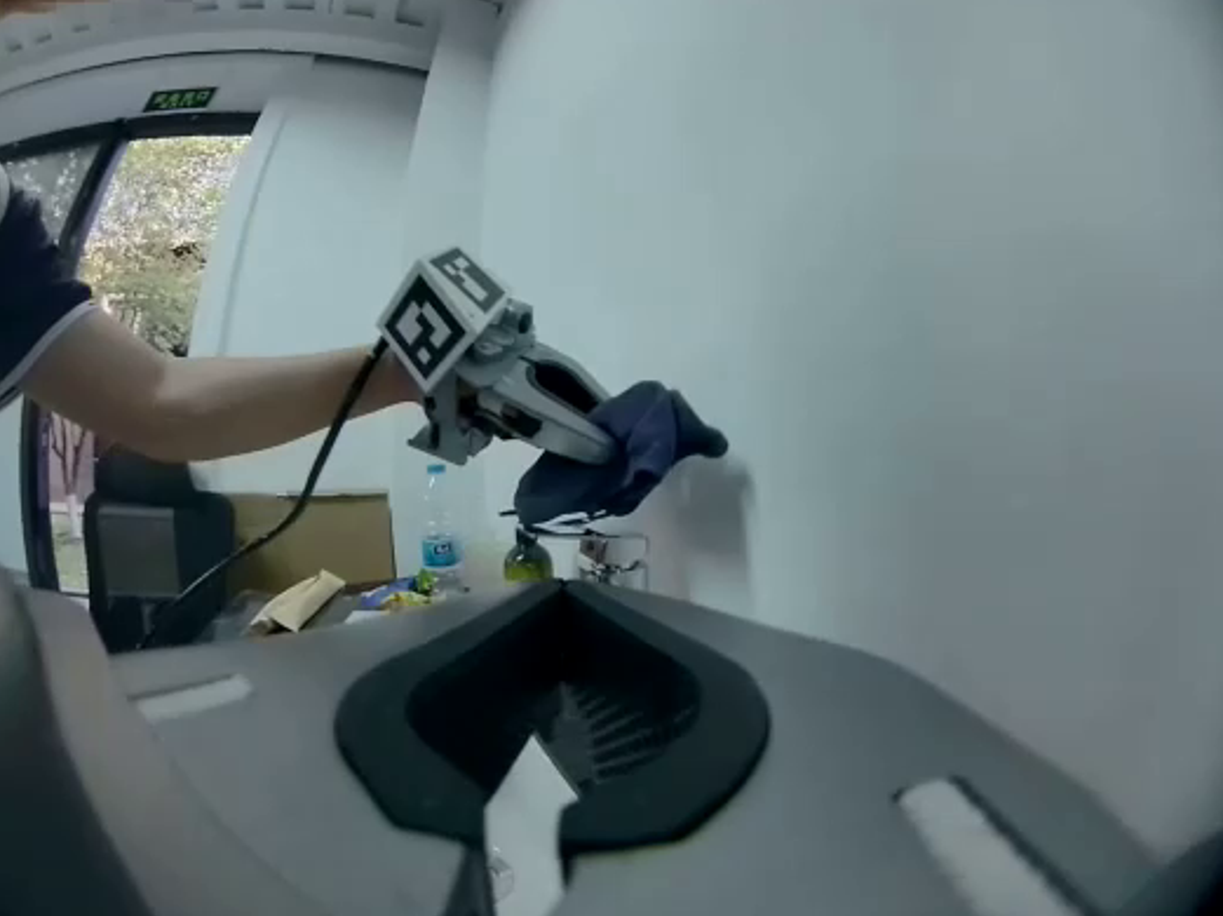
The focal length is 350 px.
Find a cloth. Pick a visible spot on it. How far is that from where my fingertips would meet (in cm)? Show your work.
Where the fingertips would meet: at (540, 576), depth ≈ 10.7 cm
Cloth: at (649, 419), depth ≈ 22.9 cm
Forward = object depth - fingertip depth = 22.9 - 10.7 = 12.2 cm
Right of the fingertips ≈ 6.4 cm
Down from the fingertips ≈ -4.7 cm
Straight-line distance = √(forward² + right² + down²) = √(12.2² + 6.4² + (-4.7)²) = 14.6 cm
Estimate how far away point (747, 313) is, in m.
0.235
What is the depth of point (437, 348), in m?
0.218
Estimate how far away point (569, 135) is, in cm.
46.8
